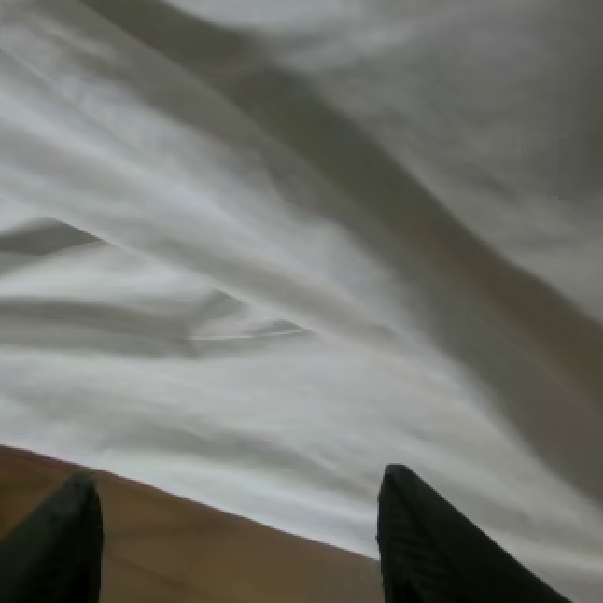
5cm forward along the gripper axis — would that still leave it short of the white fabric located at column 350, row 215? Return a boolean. True
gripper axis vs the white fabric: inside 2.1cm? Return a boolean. False
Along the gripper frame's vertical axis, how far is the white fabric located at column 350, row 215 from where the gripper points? Up: 2.3cm
